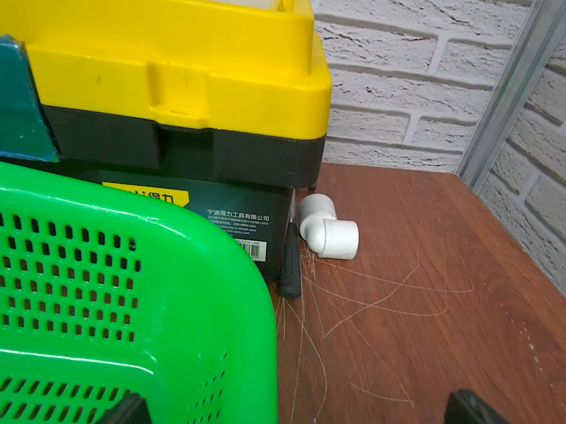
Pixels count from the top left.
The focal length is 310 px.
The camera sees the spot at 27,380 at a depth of 17.4 centimetres.
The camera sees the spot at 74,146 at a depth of 17.1 centimetres.
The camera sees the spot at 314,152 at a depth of 16.5 centimetres.
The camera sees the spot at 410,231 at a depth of 33.9 centimetres.
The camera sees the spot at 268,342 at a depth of 11.5 centimetres.
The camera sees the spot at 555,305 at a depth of 27.3 centimetres.
